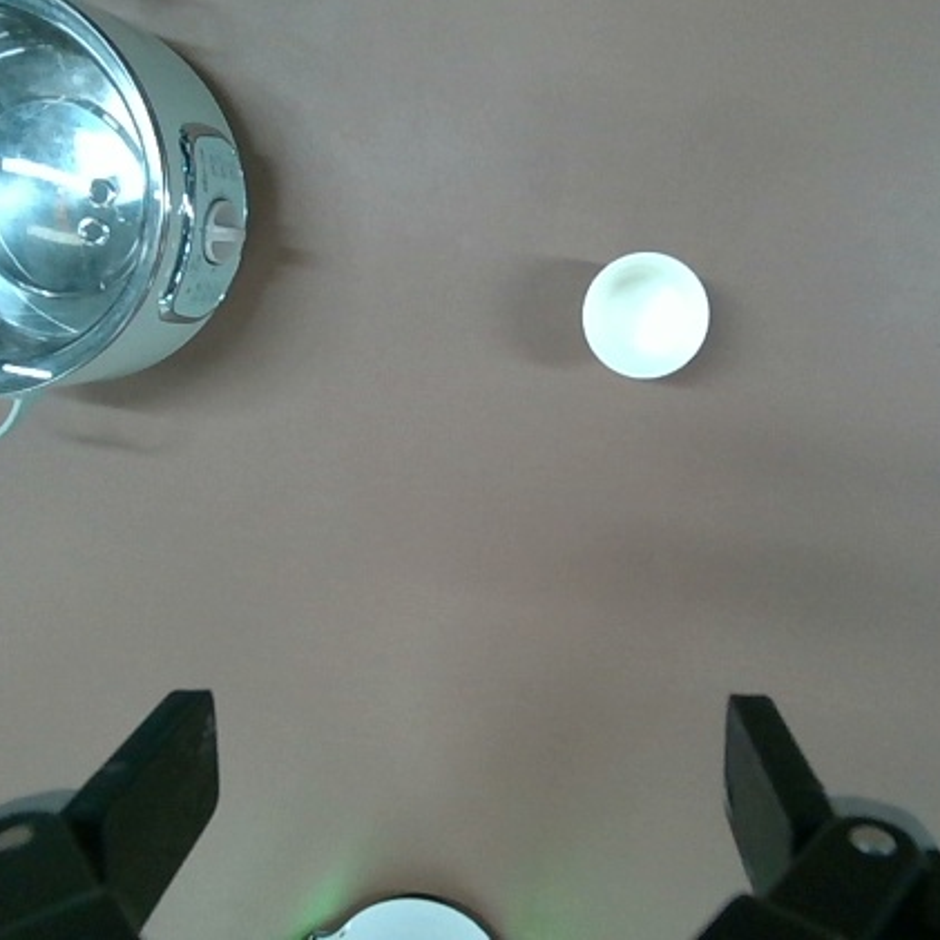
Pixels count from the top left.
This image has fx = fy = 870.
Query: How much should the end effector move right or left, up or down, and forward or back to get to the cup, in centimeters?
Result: 8.6 centimeters right, then 9.7 centimeters up, then 40.0 centimeters forward.
